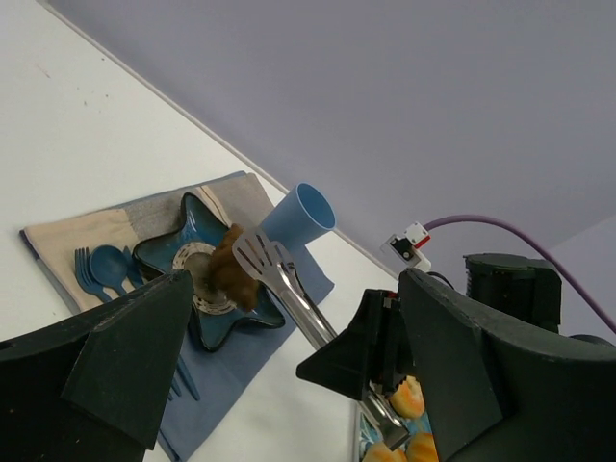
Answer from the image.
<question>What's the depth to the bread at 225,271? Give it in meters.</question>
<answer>Approximately 0.46 meters.</answer>
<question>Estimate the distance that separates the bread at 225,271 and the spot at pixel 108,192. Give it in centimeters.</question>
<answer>Approximately 17 centimeters.</answer>
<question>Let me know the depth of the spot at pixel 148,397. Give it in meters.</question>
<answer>Approximately 0.11 meters.</answer>
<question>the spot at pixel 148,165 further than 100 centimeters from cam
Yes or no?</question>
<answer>No.</answer>
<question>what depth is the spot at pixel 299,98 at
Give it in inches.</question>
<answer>Approximately 27 inches.</answer>
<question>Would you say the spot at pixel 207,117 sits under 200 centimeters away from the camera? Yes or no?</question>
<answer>Yes.</answer>
